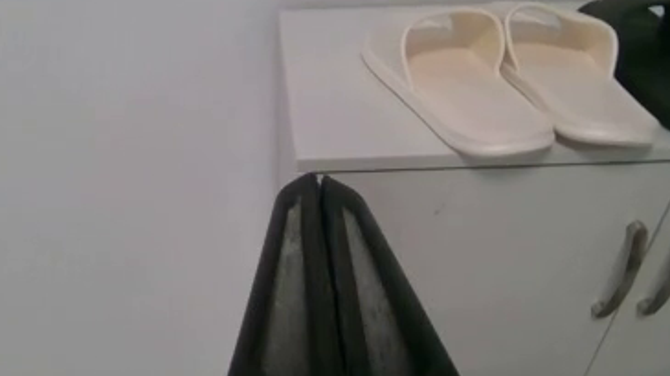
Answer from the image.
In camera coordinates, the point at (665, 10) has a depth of 428 mm.
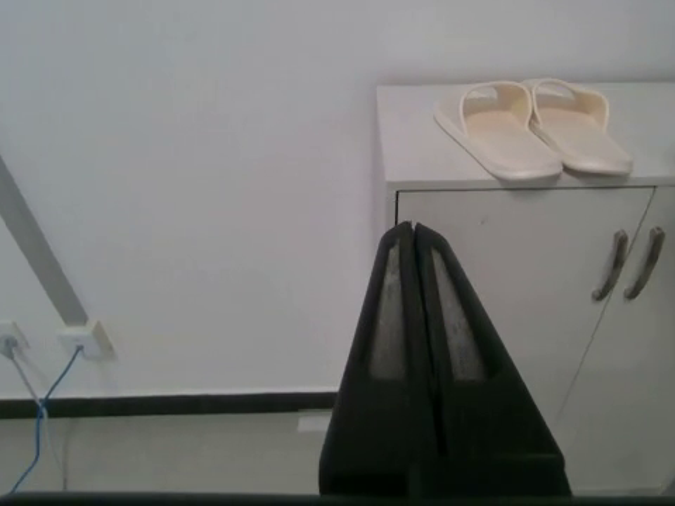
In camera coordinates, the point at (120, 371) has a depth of 860 mm.
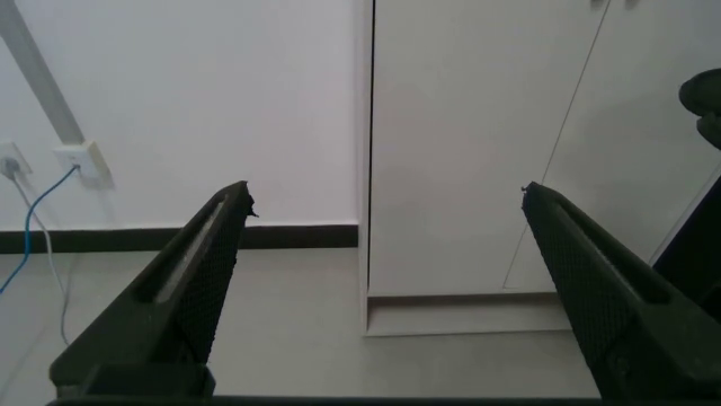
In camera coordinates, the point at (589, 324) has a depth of 95 mm.
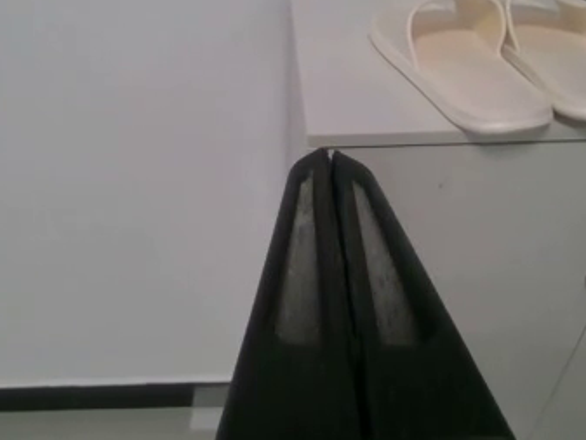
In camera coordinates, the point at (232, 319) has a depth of 775 mm.
